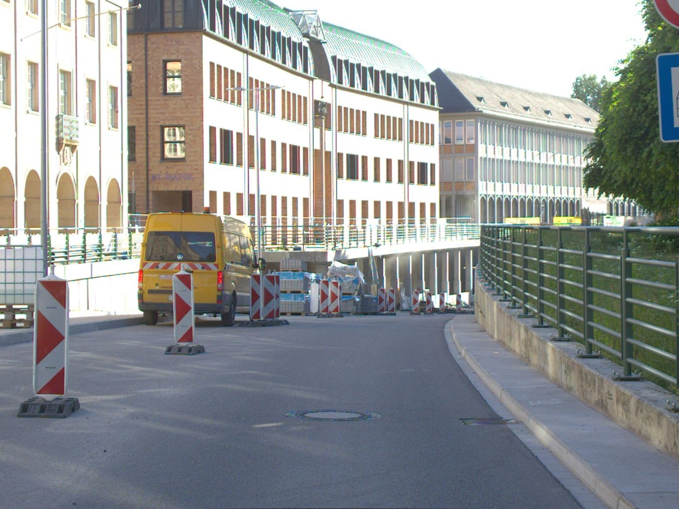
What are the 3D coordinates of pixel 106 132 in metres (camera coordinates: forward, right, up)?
(67.41, -10.81, 5.64)

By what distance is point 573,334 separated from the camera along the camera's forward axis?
15.9 m

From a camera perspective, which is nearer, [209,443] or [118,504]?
[118,504]

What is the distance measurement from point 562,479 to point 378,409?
4241 millimetres

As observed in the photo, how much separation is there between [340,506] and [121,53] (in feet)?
206

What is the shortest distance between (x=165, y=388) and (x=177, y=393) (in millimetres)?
510

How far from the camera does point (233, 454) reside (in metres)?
10.6

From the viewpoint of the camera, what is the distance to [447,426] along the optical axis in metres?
12.3

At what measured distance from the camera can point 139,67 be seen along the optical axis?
2834 inches

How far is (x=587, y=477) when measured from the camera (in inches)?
374

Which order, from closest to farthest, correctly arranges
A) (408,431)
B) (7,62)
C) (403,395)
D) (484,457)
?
(484,457) < (408,431) < (403,395) < (7,62)

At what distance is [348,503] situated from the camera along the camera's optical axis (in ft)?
28.1

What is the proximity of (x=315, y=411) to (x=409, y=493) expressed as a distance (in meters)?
4.49

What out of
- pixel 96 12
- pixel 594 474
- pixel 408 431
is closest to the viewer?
pixel 594 474

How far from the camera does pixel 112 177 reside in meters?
68.1

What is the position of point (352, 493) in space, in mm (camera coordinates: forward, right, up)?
(8938, 83, -1457)

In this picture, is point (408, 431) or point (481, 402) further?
point (481, 402)

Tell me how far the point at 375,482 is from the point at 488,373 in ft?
29.3

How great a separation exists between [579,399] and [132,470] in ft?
17.3

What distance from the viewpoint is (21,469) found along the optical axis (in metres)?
9.64

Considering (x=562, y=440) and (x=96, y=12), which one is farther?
(x=96, y=12)

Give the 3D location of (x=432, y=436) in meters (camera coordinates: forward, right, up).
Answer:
(11.77, 0.75, -1.46)

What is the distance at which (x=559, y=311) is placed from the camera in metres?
19.4
